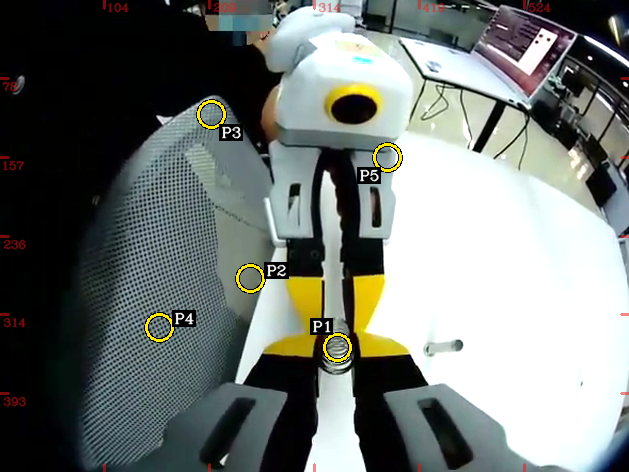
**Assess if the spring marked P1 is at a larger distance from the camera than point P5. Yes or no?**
no

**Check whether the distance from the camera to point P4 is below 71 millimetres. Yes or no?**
no

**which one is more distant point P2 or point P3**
point P2

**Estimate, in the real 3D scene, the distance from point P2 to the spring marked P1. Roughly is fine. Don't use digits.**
two hundred five millimetres

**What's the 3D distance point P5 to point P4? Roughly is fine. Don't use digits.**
two hundred thirty-three millimetres

